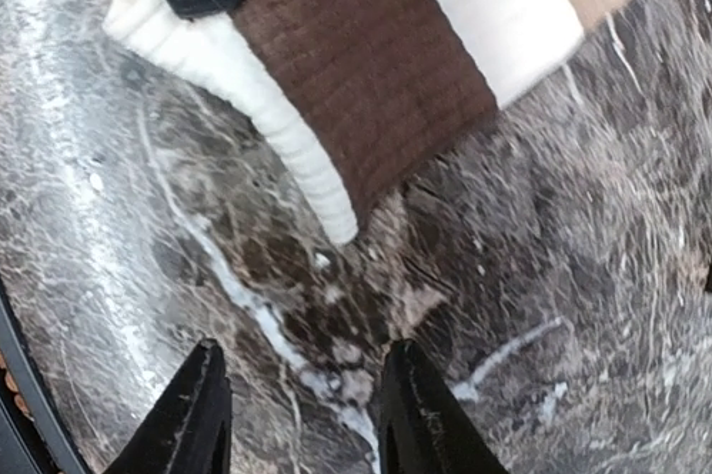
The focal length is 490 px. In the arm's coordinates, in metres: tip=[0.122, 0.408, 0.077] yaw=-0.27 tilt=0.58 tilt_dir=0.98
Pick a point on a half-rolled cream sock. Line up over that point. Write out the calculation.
Half-rolled cream sock: pixel (408, 4)
Going straight down, the gripper lands at: (264, 284)
Offset right in the picture ≈ 0.039 m
Offset up in the picture ≈ 0.080 m
Picture right, in the arm's axes = (cos(yaw), sin(yaw)) = (cos(-0.27), sin(-0.27)) = (0.964, -0.267)
Picture up, in the arm's axes = (-sin(yaw), cos(yaw)) = (0.267, 0.964)
Move = offset right × picture right + offset up × picture up = 0.039 × (0.964, -0.267) + 0.080 × (0.267, 0.964) = (0.059, 0.067) m
New position = tip + move = (0.122, 0.408) + (0.059, 0.067) = (0.181, 0.475) m
Distance to move = √(0.059² + 0.067²) = 0.089 m
Lined up before the move (within 0.02 m)? 0.089 ≥ 0.02, so no
